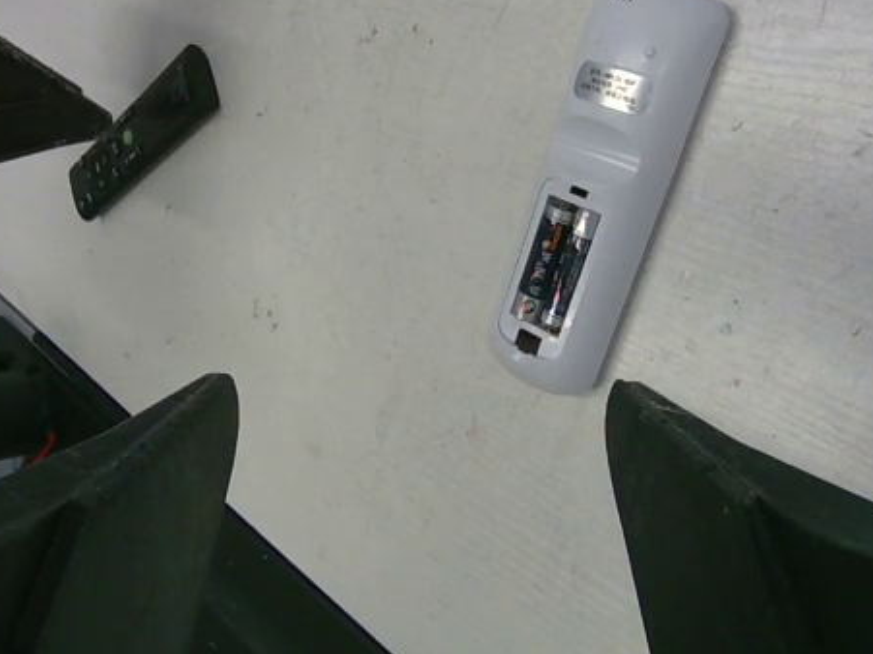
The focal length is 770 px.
**Question:** Subtracting the camera distance of the white remote control from that of the long black remote, is the result negative or positive?
**Answer:** Positive

**Question:** If the gripper were directly over the long black remote but should be over the white remote control, which way should it shift to correct the error, left or right?
**Answer:** Right

**Question:** Which direction, right or left, should a viewer glance to move from the long black remote over to the white remote control in this picture?
**Answer:** Right

